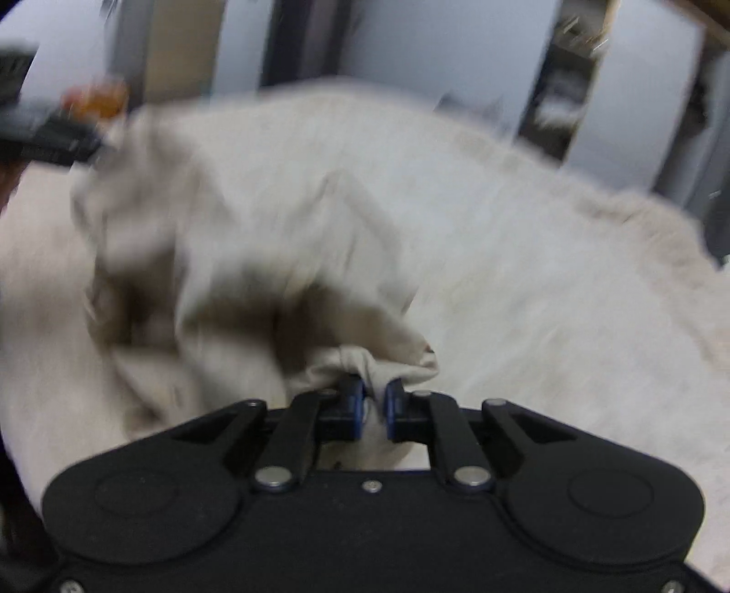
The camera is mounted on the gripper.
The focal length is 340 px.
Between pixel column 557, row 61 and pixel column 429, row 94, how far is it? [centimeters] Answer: 109.2 centimeters
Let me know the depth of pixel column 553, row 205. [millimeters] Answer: 847 millimeters
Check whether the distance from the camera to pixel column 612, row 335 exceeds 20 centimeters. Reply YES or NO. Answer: YES
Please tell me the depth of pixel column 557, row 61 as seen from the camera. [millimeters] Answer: 1647 millimeters
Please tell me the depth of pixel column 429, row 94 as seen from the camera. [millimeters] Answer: 2367 millimeters
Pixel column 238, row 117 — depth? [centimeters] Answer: 93.3 centimeters
